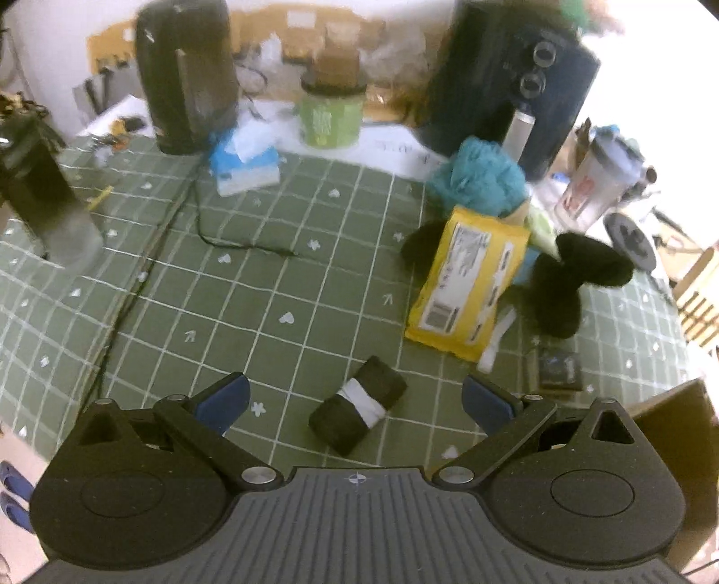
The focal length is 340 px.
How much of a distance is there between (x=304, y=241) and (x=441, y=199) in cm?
17.1

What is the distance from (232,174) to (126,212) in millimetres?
166

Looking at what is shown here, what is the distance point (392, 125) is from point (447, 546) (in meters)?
0.594

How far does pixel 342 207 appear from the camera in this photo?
1.350ft

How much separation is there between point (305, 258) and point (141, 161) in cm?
34.4

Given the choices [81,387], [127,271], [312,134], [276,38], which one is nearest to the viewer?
[81,387]

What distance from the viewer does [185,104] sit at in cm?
36.8

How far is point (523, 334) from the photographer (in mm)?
354

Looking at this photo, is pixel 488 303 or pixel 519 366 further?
pixel 519 366

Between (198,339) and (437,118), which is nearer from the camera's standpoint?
(198,339)

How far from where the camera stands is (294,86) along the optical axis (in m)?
0.541

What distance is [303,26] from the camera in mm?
589

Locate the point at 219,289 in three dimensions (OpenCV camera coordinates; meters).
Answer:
(-0.146, -0.009, 0.335)

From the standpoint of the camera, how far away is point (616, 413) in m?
0.068

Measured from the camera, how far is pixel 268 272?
0.352 m

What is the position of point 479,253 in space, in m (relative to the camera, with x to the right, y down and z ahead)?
(0.115, -0.042, 0.296)

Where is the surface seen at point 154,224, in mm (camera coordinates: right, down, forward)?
(-259, -95, 366)

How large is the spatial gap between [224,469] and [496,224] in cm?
31.1

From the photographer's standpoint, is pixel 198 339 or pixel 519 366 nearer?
pixel 198 339

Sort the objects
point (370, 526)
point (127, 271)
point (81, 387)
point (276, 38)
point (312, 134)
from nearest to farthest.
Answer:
point (370, 526), point (81, 387), point (127, 271), point (312, 134), point (276, 38)

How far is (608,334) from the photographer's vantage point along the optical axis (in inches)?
14.65

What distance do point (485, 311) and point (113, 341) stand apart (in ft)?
1.263

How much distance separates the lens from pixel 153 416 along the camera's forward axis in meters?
0.077
